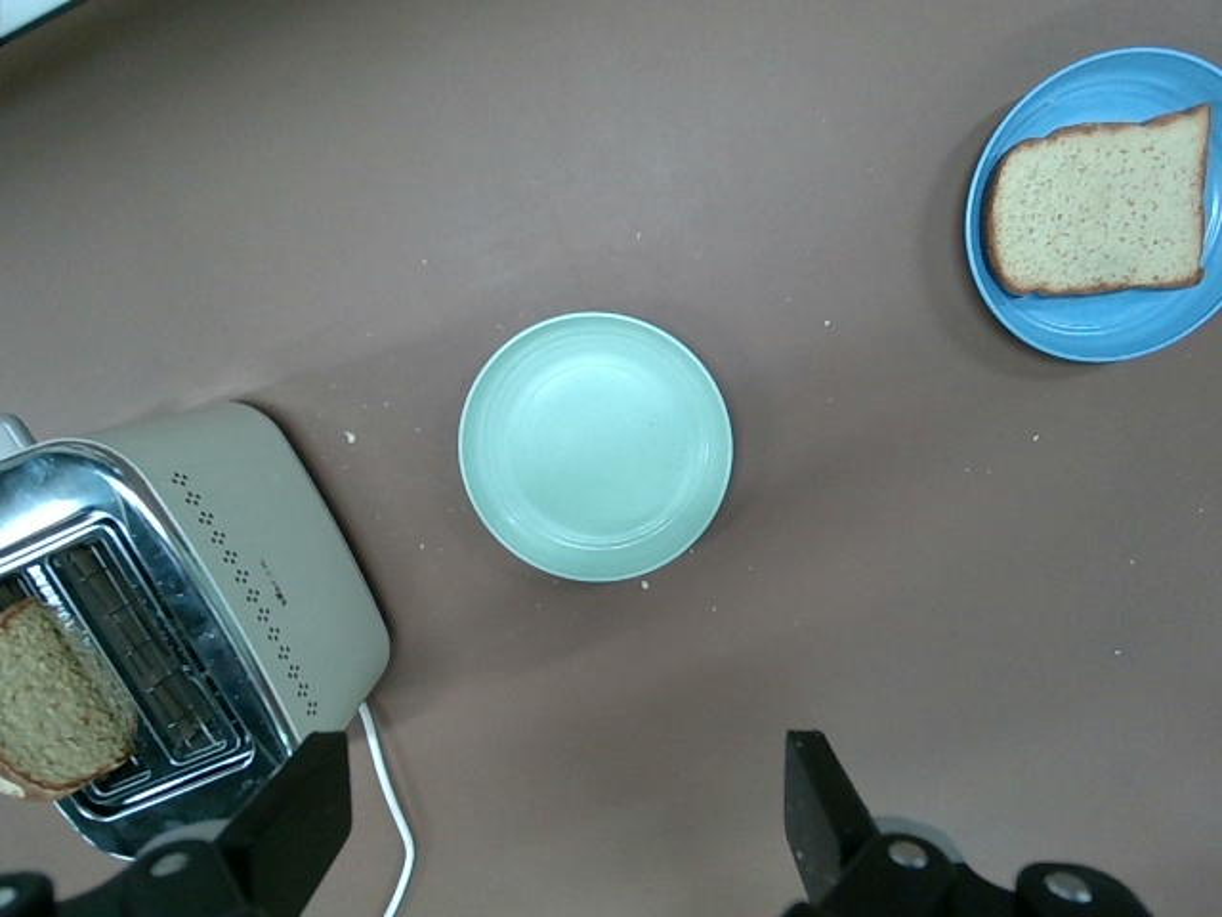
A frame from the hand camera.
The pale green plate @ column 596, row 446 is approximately 20.1 centimeters in width.
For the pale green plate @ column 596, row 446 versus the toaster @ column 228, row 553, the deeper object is the pale green plate.
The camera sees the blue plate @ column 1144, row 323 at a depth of 51.0 centimeters.
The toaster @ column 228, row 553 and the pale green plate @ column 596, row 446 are 25.5 centimeters apart.
